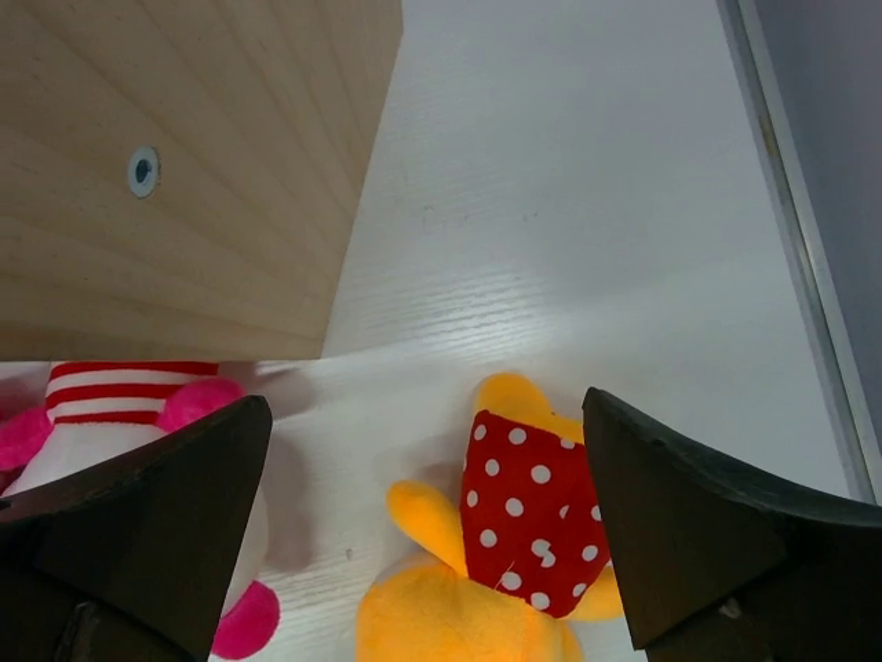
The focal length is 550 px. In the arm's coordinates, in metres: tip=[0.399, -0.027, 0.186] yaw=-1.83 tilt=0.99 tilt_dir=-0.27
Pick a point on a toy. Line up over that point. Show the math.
Toy: at (105, 407)
Spot straight below the gripper: (430, 401)
Offset right in the image ≈ -0.142 m
Offset up in the image ≈ -0.002 m
Image right, in the arm's axes = (cos(yaw), sin(yaw)) = (cos(-1.83), sin(-1.83)) = (-0.256, -0.967)
Image up, in the arm's axes = (-sin(yaw), cos(yaw)) = (0.967, -0.256)
Move = offset right * image right + offset up * image up = -0.142 * (-0.256, -0.967) + (-0.002) * (0.967, -0.256) = (0.034, 0.138) m
Goal = tip + move = (0.399, -0.027) + (0.034, 0.138) = (0.433, 0.111) m
Length of the move = sqrt(0.034^2 + 0.138^2) = 0.142 m
Lined up before the move (within 0.02 m)? 0.142 >= 0.02, so no
